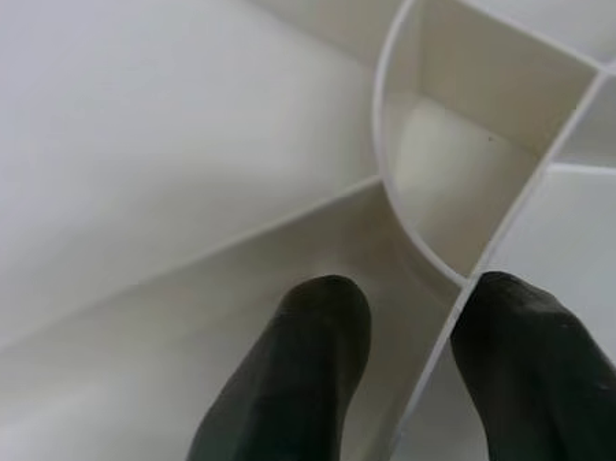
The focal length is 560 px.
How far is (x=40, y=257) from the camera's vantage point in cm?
12.7

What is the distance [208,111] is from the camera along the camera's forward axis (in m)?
0.130

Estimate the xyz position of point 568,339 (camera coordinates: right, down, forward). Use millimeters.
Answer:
(33, 14, 66)

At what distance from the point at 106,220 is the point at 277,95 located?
0.047 metres

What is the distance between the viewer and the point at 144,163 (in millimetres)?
129

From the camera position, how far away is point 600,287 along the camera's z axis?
102 mm

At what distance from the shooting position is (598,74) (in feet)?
0.302

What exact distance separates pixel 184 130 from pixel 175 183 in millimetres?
13

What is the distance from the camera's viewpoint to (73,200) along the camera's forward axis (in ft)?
0.426

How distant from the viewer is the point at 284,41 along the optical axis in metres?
0.137

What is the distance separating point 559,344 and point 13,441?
11.2 cm

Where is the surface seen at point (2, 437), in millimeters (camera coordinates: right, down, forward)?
(-64, 44, 120)

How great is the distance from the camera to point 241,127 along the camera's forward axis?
0.125 m

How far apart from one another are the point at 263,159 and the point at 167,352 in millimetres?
45

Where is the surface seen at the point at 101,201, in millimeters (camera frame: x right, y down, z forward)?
(-46, -6, 129)

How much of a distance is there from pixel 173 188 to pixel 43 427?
0.057 meters

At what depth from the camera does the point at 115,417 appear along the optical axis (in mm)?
116

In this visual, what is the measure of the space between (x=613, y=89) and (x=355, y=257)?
56 millimetres
